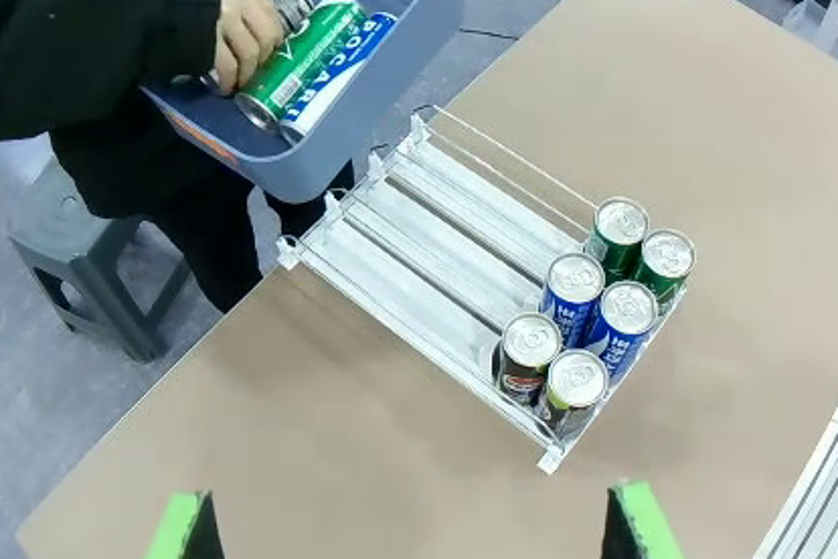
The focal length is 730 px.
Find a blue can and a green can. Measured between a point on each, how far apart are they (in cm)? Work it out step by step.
Blue can: at (575, 280), depth ≈ 62.9 cm
Green can: at (292, 67), depth ≈ 58.3 cm
Difference in the image plane ≈ 30.1 cm
Depth difference = 62.9 - 58.3 = 4.6 cm
Total distance = √(difference in the image plane² + depth difference²) = √(30.1² + 4.6²) = 30.4 cm
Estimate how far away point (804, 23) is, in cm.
213.6
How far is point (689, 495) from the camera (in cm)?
66.9
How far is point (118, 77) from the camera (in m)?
0.56
